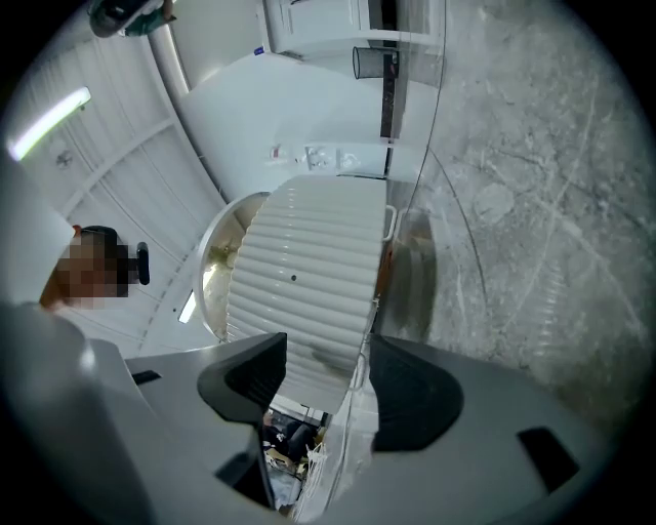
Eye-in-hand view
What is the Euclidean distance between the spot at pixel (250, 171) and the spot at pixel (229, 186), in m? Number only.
0.691
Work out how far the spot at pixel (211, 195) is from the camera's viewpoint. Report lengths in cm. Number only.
222.6
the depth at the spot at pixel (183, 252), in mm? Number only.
1990
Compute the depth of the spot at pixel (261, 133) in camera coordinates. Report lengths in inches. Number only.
59.2
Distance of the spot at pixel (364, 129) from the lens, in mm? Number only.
1210
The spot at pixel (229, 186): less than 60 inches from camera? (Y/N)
N
